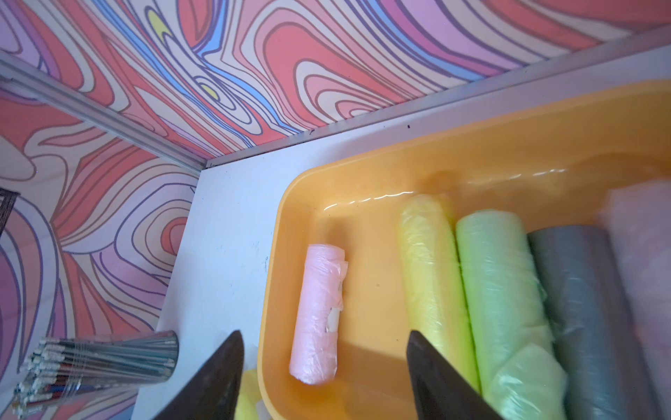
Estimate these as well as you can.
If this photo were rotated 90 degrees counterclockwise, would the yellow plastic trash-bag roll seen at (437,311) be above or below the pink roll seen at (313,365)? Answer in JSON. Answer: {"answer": "above"}
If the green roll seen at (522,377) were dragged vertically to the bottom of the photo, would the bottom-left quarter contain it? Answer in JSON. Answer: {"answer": "no"}
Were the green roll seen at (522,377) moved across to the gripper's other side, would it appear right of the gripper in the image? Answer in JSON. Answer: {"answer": "no"}
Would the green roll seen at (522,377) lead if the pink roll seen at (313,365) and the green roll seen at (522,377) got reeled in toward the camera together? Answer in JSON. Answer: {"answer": "yes"}
